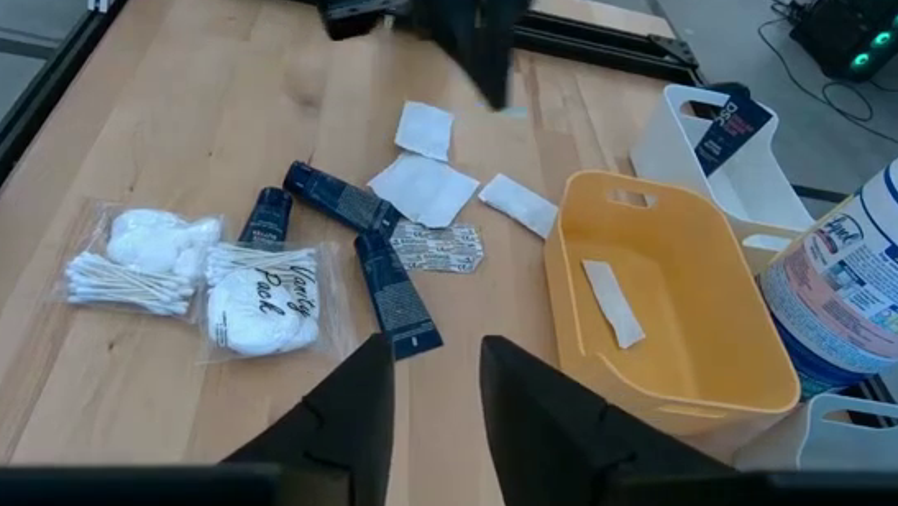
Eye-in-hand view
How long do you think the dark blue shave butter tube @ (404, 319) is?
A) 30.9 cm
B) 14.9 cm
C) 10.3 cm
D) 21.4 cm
C) 10.3 cm
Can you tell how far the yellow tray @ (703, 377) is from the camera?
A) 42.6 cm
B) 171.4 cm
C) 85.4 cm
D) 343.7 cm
A) 42.6 cm
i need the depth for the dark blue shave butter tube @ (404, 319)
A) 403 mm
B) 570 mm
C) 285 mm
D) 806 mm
A) 403 mm
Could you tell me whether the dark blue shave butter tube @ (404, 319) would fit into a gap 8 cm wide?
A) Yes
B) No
A) Yes
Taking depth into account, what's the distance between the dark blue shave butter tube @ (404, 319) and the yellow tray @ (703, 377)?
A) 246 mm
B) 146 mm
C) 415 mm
A) 246 mm
